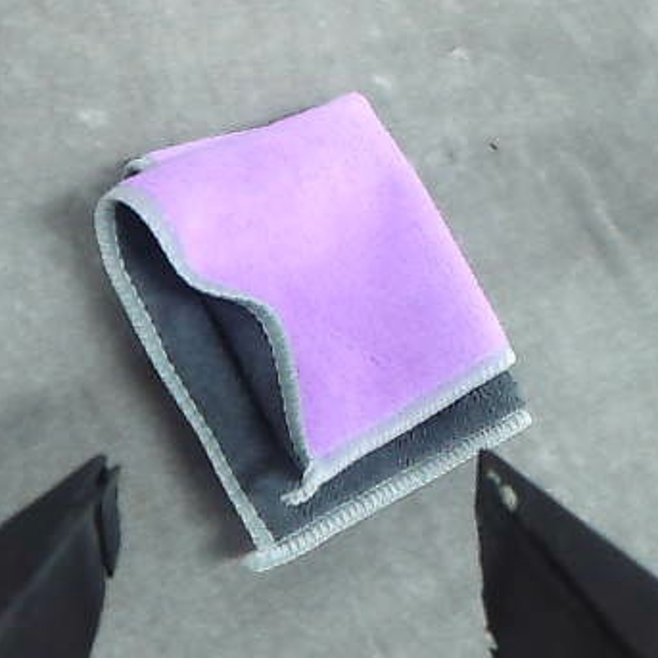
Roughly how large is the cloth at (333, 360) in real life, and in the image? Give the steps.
Physical size ≈ 13.5 cm
Endpoints: (221, 134), (401, 497)
Size in the image = √((401 − 221)² + (497 − 134)²) = 405 px
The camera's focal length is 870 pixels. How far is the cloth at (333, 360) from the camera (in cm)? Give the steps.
Depth = focal length × physical size / size in the image = 870 × 13.5 / 405 = 29.0 cm
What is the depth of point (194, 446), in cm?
27.4
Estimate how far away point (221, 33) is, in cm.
34.9
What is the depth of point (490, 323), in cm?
29.8
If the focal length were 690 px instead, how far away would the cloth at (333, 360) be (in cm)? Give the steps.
Depth = focal length × physical size / size in the image = 690 × 13.5 / 405 = 23.0 cm
